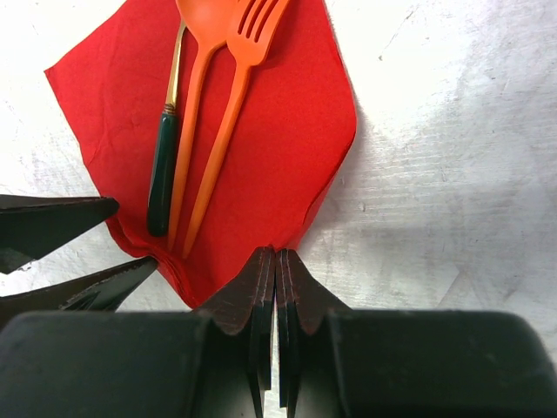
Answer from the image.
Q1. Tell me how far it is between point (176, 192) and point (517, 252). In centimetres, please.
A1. I'd say 18.1 centimetres.

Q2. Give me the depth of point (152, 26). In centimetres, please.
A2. I'd say 19.6 centimetres.

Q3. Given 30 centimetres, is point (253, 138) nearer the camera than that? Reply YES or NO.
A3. YES.

